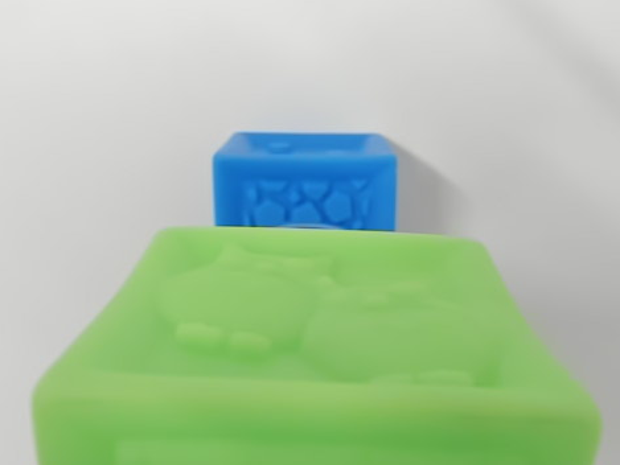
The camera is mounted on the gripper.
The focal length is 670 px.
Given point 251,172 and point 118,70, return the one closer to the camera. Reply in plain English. Point 251,172 is the nearer one.
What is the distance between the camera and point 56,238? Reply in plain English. Approximately 9.8 inches.
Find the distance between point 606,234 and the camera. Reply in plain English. About 9.7 inches from the camera.
